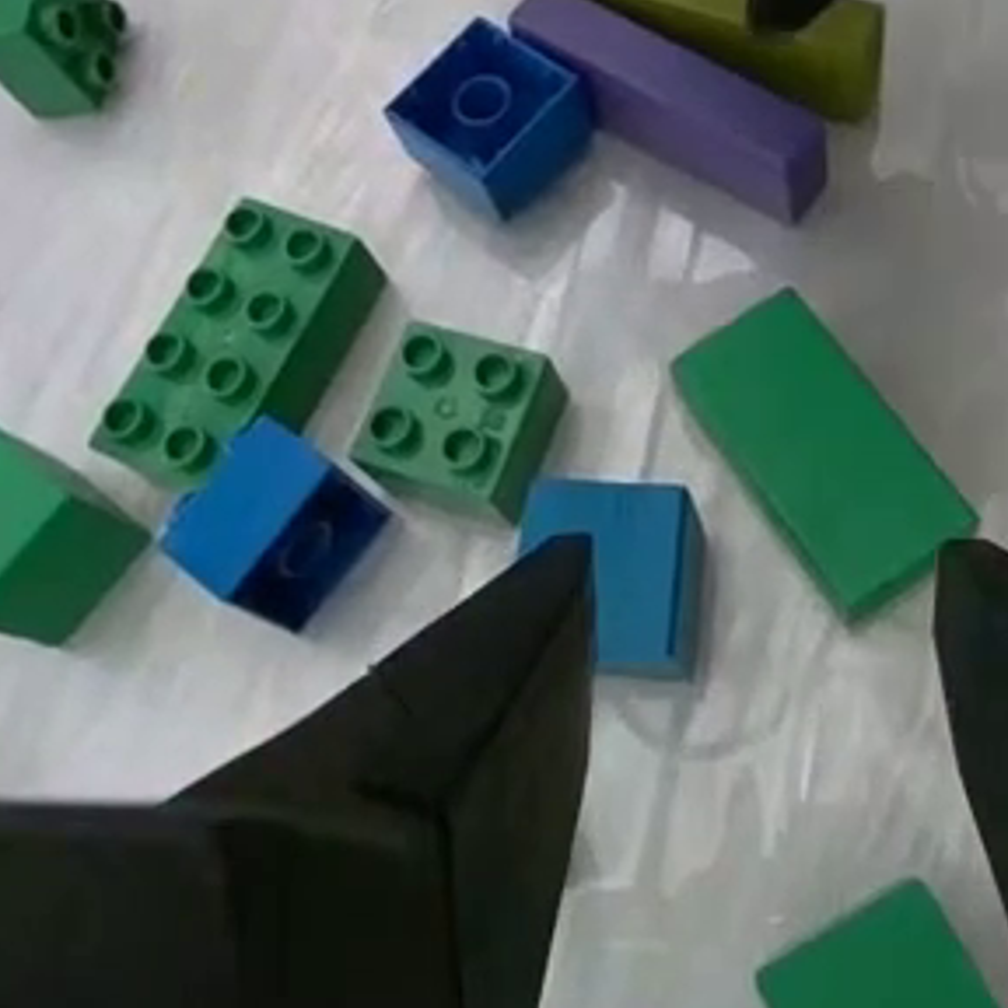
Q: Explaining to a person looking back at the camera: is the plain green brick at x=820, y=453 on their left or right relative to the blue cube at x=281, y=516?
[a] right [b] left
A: [b] left
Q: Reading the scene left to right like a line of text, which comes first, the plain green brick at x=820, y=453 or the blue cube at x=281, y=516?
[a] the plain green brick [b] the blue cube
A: [b] the blue cube
